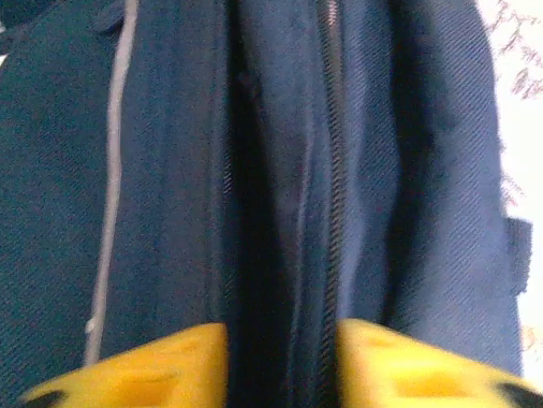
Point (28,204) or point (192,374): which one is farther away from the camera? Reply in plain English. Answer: From the camera's viewpoint, the farther of point (28,204) and point (192,374) is point (28,204).
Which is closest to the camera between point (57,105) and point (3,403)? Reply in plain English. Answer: Point (57,105) and point (3,403) differ in depth, and the closer of them is point (3,403).
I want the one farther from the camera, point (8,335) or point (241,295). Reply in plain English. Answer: Of point (8,335) and point (241,295), the one with the larger depth is point (8,335).
